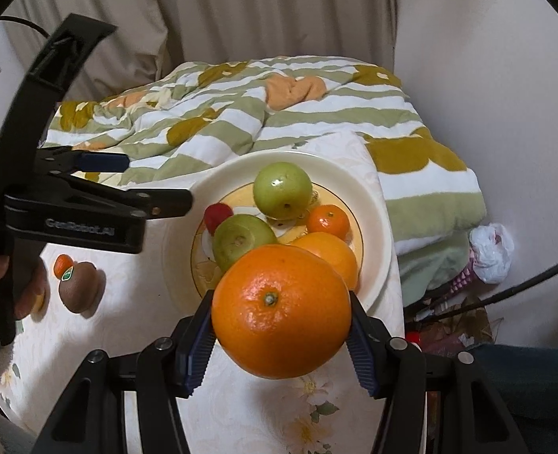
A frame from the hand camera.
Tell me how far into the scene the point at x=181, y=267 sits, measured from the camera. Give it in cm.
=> 21 cm.
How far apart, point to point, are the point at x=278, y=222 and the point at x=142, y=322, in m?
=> 0.17 m.
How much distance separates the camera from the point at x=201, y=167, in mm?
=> 518 mm.
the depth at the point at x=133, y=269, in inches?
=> 9 in.
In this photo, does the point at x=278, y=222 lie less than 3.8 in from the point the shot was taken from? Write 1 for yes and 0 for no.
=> 0
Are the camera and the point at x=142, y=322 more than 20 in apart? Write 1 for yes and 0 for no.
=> 0
